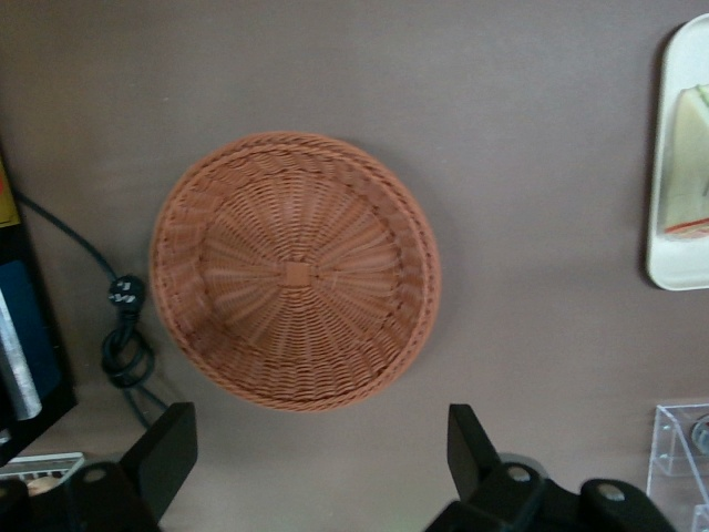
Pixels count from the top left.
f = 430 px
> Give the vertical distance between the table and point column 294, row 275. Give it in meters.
0.016 m.
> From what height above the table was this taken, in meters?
0.462 m.
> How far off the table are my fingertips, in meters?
0.321 m.
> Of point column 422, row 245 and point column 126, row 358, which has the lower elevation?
Point column 126, row 358.
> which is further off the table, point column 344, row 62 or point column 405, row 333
Point column 405, row 333.
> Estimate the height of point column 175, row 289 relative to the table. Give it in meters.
0.042 m.
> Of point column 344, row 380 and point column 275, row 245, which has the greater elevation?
Point column 344, row 380.
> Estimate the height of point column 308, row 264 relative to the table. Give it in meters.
0.017 m.
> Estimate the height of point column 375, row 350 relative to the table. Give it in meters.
0.028 m.
